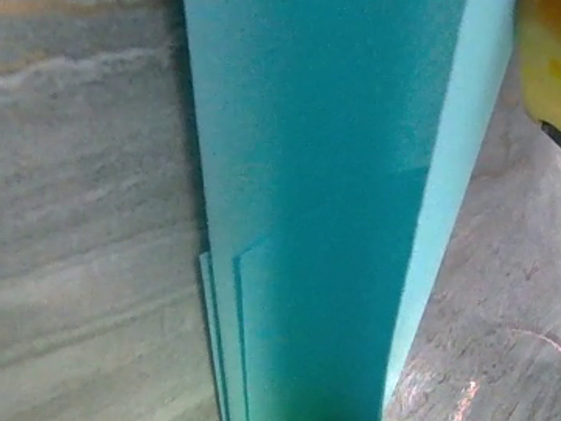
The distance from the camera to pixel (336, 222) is 62 mm.
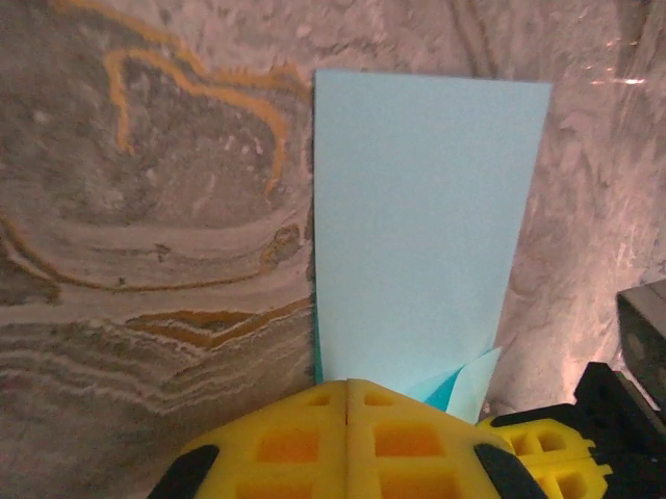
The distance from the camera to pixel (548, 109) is 148 mm.
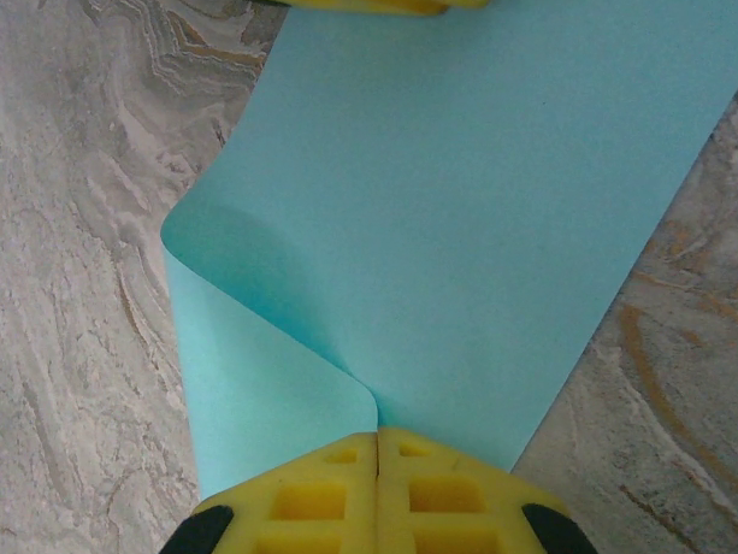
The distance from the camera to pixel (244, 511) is 63 mm.
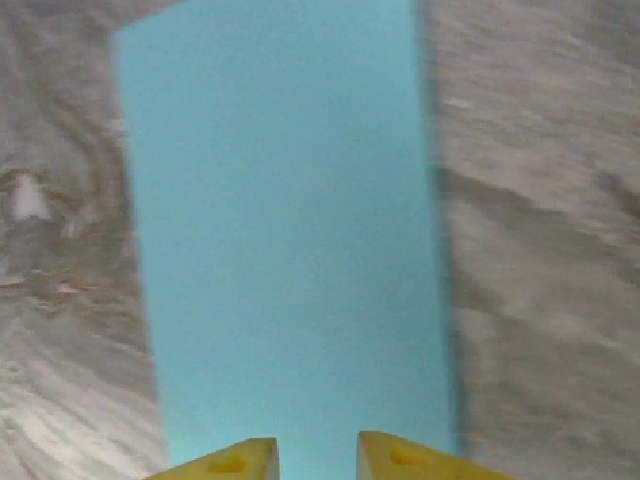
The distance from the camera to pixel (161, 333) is 164 mm.
